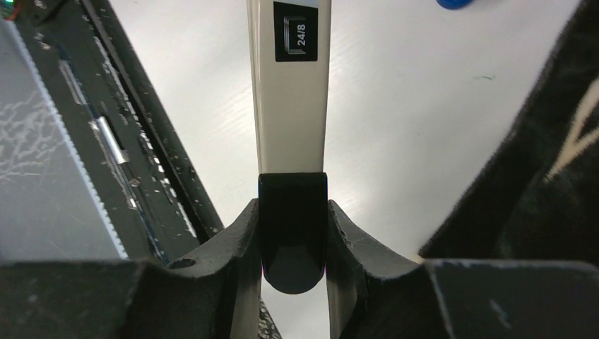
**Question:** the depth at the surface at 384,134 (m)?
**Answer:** around 0.296 m

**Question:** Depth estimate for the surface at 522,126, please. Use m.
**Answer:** around 0.252 m

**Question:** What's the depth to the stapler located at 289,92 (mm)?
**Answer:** around 101 mm

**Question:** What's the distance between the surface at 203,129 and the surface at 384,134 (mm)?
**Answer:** around 205 mm

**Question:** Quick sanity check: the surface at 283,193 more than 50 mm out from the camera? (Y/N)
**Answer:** Y

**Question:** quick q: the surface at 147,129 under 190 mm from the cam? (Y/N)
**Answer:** N

